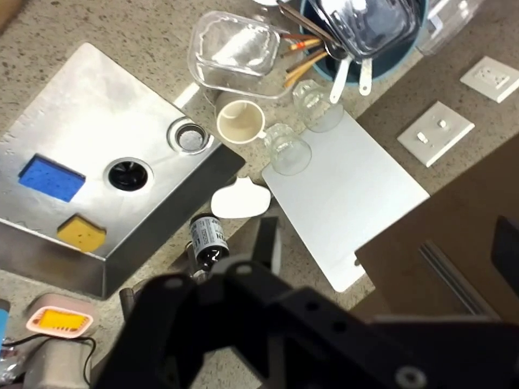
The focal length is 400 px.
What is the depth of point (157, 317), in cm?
9.4
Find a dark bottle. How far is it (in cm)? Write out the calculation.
Pixel: (211, 247)
Endpoints: (192, 245), (225, 239)
Apparent size = √((225 − 192)² + (245 − 239)²) = 34 px
Real size ≈ 7.2 cm
Distance = focal length × real size ÷ apparent size = 400 × 7.2 ÷ 34 = 84.7 cm
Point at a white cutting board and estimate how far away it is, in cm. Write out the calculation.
Pixel: (343, 200)
Endpoints: (299, 235), (384, 150)
Apparent size = √((384 − 299)² + (235 − 150)²) = 120 px
Real size ≈ 24.1 cm
Distance = focal length × real size ÷ apparent size = 400 × 24.1 ÷ 120 = 80.3 cm
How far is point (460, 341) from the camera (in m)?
0.090
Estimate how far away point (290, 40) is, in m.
0.673
